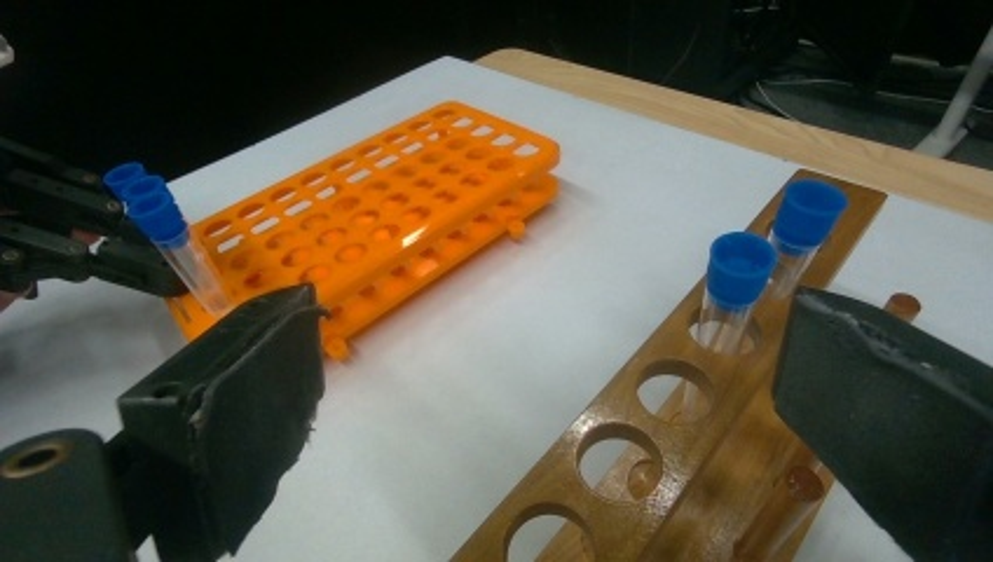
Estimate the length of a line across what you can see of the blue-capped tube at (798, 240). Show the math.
Real size ~ 1.5 cm
Opposite edges: (772, 224), (816, 251)
Apparent size = sqrt((816 - 772)**2 + (251 - 224)**2) = 52 px
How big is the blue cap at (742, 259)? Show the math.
Real size ~ 2.0 cm
Opposite edges: (742, 232), (742, 305)
Apparent size = 305 - 232 = 73 px
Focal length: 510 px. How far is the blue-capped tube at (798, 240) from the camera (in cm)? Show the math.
Distance from the camera = focal length * real size / apparent size = 510 * 1.5 / 52 = 14.7 cm
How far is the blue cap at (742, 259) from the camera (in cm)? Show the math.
Distance from the camera = focal length * real size / apparent size = 510 * 2.0 / 73 = 14.0 cm
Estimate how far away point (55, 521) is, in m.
0.05
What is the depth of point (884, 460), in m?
0.07
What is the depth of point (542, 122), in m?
0.46
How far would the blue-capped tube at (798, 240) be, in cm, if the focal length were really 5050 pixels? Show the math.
Distance from the camera = focal length * real size / apparent size = 5050 * 1.5 / 52 = 145.7 cm
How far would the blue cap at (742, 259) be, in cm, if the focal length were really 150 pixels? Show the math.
Distance from the camera = focal length * real size / apparent size = 150 * 2.0 / 73 = 4.1 cm
